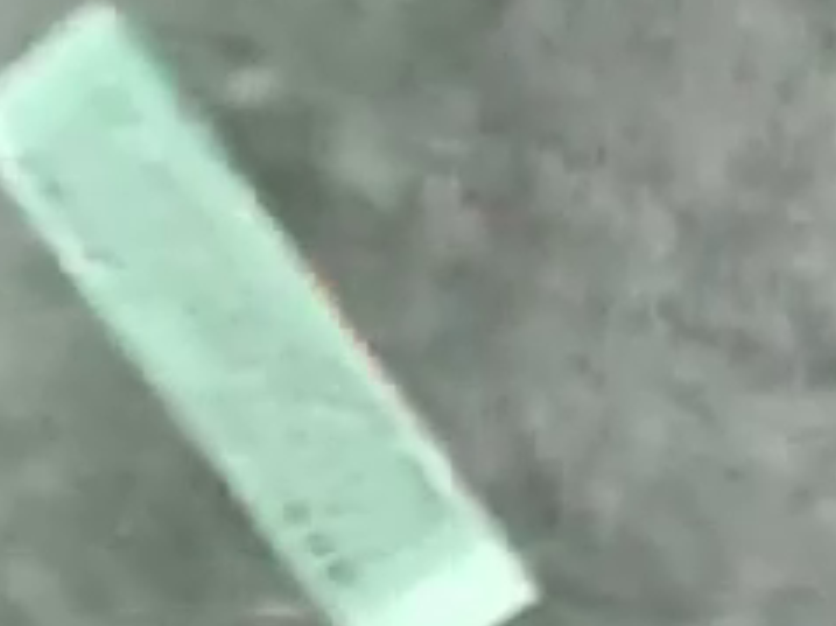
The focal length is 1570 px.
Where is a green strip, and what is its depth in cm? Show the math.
Location: (89, 138)
Endpoints: (170, 407), (322, 295)
Size in pixels = √((322 - 170)² + (407 - 295)²) = 189 px
Real size ≈ 1.7 cm
Distance from the camera = focal length × real size / size in pixels = 1570 × 1.7 / 189 = 14.1 cm
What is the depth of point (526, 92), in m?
0.137
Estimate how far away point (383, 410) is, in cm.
14.2
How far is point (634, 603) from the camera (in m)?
0.144
